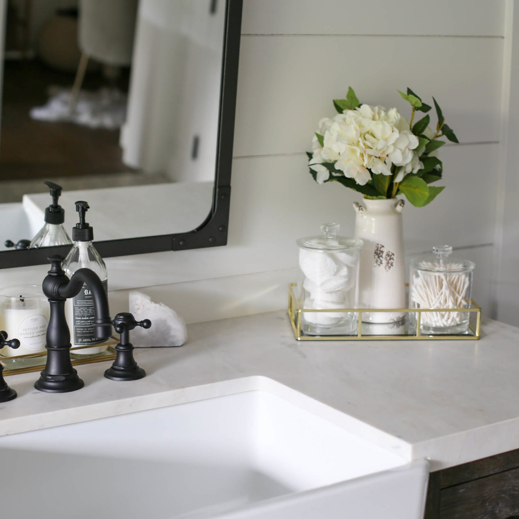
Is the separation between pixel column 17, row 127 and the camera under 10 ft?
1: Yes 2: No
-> 1: Yes
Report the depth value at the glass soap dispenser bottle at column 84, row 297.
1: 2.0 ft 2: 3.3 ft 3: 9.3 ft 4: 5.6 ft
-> 4: 5.6 ft
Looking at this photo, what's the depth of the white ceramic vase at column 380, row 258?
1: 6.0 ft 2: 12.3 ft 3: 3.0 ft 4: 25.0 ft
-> 1: 6.0 ft
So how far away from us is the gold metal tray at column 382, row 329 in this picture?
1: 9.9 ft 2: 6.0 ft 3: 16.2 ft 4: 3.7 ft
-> 2: 6.0 ft
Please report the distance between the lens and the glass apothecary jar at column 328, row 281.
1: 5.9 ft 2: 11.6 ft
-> 1: 5.9 ft
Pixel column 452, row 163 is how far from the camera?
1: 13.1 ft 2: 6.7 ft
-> 2: 6.7 ft
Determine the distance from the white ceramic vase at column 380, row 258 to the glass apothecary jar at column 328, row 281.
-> 0.3 ft
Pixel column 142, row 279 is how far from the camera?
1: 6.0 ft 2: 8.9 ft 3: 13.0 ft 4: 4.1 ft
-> 1: 6.0 ft
